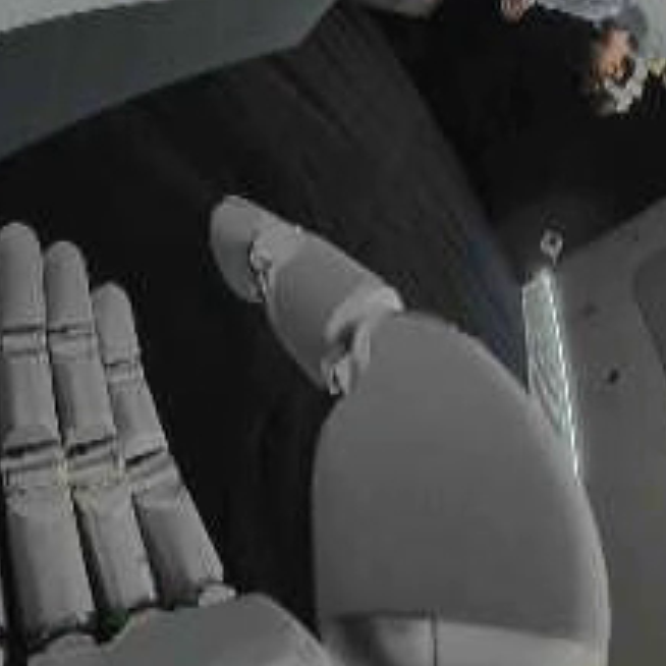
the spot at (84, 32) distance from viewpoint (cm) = 22.8
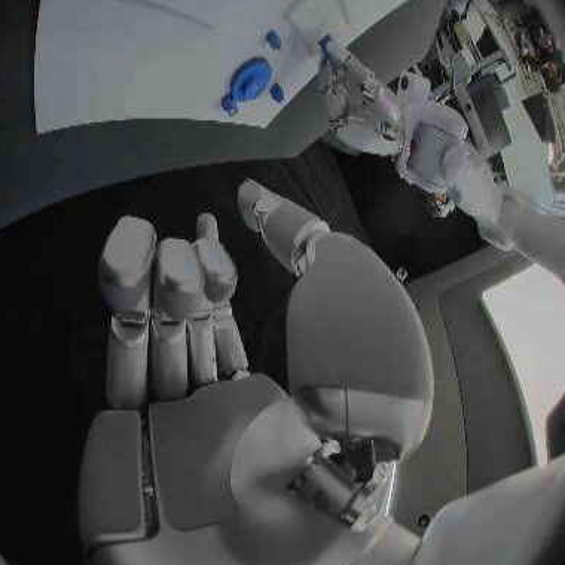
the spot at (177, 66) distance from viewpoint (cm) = 12.9
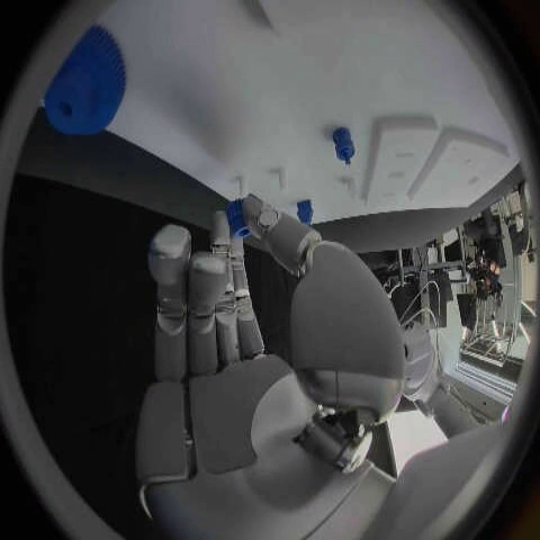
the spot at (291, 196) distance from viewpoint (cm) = 17.8
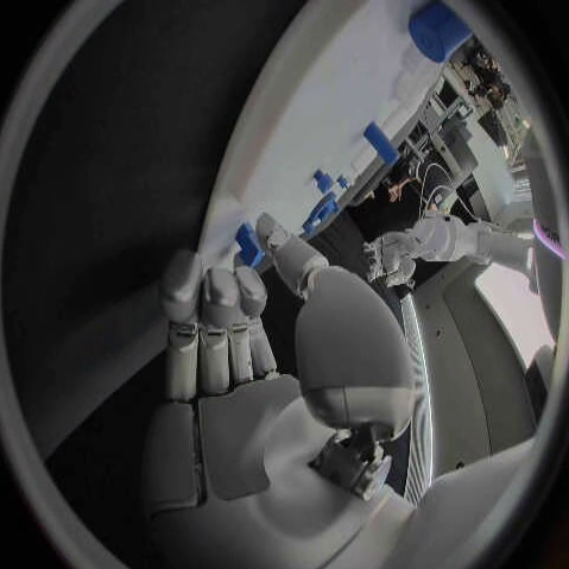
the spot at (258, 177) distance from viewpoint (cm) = 7.1
